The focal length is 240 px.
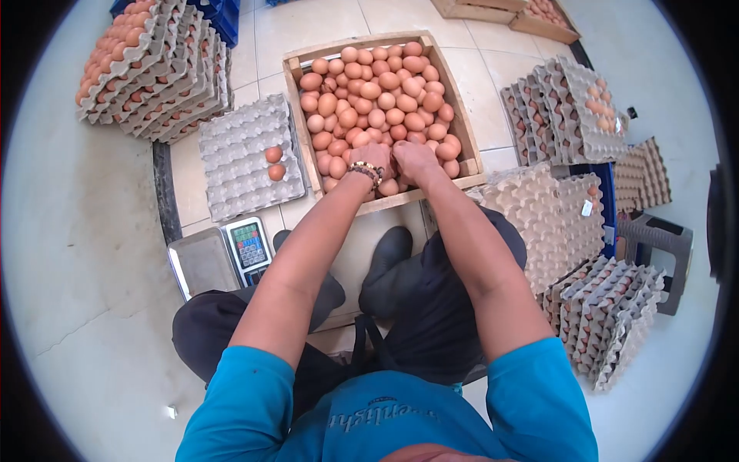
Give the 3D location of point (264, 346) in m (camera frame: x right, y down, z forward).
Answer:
(-0.089, 0.109, 0.177)

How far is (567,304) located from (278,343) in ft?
2.573

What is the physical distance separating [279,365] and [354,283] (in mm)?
542

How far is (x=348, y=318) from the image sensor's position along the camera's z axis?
66.1 centimetres

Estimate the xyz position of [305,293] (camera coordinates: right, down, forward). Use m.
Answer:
(-0.065, 0.077, 0.250)

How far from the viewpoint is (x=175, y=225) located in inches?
23.80

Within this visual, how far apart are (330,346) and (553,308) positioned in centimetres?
71.1

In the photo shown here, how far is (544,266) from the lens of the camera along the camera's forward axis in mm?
459

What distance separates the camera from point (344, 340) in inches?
22.18

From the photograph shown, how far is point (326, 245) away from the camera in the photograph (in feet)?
0.943

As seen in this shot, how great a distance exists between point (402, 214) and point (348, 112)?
322mm

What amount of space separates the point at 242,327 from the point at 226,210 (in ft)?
1.663

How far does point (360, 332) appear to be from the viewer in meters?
0.500

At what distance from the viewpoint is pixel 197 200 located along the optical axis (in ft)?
2.115

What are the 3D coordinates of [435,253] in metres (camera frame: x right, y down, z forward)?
(0.114, 0.047, 0.364)

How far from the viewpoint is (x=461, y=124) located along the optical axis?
49.1 centimetres

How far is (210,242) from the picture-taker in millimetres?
548
